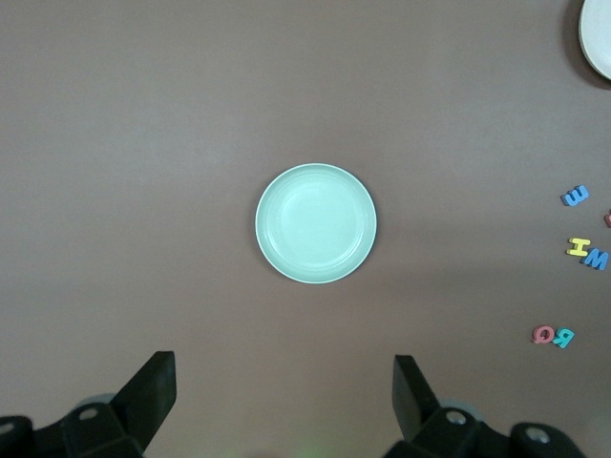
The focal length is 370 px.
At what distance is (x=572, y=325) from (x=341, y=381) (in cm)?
43.3

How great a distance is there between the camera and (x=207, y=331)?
659mm

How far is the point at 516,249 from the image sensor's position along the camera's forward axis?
64.6cm

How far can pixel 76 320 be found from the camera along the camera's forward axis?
2.143 ft

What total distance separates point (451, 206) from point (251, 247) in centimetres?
35.0

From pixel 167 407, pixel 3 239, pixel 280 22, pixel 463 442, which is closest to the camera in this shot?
pixel 463 442

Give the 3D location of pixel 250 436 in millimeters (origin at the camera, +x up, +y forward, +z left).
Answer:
(-382, 689, 109)

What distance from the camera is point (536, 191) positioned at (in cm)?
63.2

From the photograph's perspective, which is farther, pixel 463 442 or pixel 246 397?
pixel 246 397

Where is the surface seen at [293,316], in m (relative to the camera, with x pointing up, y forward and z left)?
(-0.148, 0.657, 0.027)

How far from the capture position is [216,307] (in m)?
0.653

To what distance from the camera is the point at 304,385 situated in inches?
26.62

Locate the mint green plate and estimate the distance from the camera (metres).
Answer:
(317,237), 0.630 metres

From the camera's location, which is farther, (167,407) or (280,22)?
(280,22)

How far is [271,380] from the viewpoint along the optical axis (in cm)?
67.4

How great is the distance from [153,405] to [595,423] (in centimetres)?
87.4

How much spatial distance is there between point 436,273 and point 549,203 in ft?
0.747

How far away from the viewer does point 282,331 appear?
0.661m
